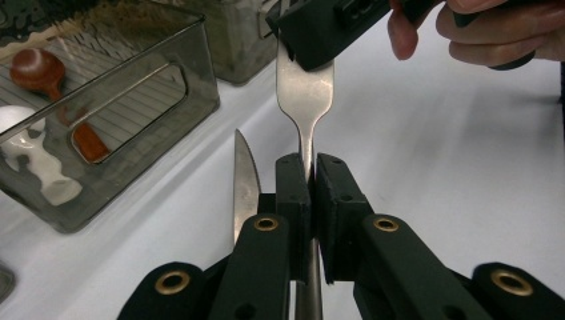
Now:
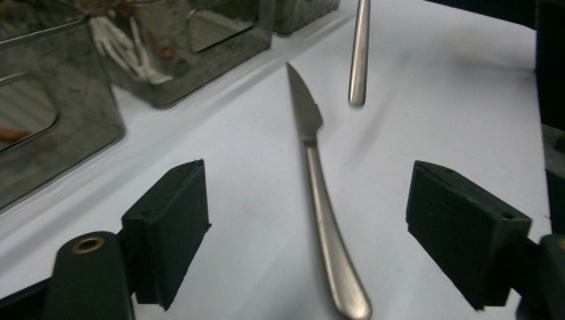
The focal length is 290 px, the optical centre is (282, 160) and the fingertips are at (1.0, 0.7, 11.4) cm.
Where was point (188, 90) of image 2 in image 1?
[105, 199]
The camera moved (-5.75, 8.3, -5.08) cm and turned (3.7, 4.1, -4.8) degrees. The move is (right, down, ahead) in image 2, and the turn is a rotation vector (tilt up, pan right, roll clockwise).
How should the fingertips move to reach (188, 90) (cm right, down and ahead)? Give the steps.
Same point in image 1: (105, 199)
Lens distortion: small
With the camera's turn undone = (105, 199) rotated by (-3.7, -4.1, 4.8) degrees = (70, 204)
Disparity in x = 70 − 188 = -118 px
Pixels from centre = 70 − 282 = -212 px
Depth = (focal length × move right − pixels from centre × move ahead) ÷ disparity = (290 × (-5.75) − (-212) × (-5.08)) ÷ (-118) = (-1667.5 − 1076.96) ÷ (-118) = -2744.46 ÷ (-118) = 23.3 cm
Right of the camera = (x − centre x) × depth ÷ focal length = (188 − 282) × 23.3 ÷ 290 = -7.6 cm
Down from the camera = (y − centre y) × depth ÷ focal length = (90 − 160) × 23.3 ÷ 290 = -5.6 cm
Offset = (right, down, depth) − fingertips = (-7.6, -5.6, 23.3) − (1.0, 0.7, 11.4) = (-8.6, -6.3, 11.9) cm
Between the fingers? no
